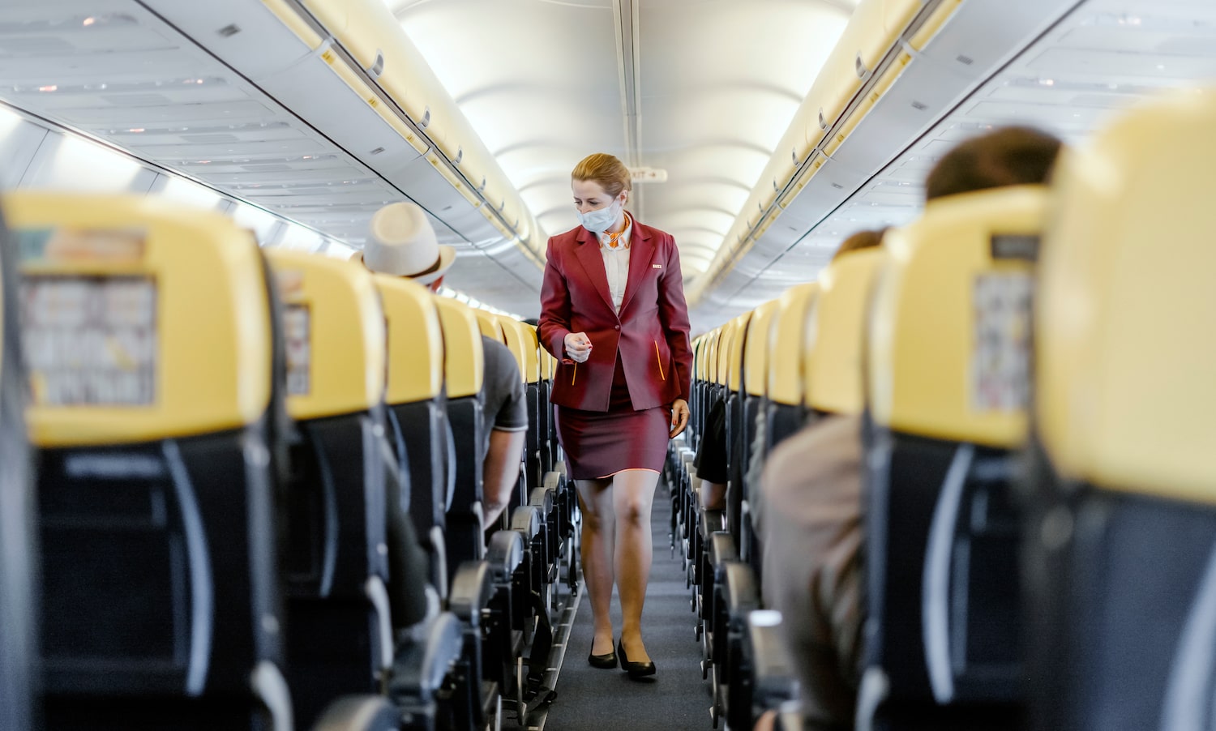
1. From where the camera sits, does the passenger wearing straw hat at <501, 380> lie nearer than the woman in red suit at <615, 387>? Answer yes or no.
Yes
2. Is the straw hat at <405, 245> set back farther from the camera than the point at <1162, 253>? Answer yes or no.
Yes
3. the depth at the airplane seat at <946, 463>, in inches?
83.4 in
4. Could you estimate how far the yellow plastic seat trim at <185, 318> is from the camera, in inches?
78.2 in
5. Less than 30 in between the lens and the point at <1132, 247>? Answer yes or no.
No
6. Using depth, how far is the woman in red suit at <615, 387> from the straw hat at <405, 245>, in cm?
98.6 cm
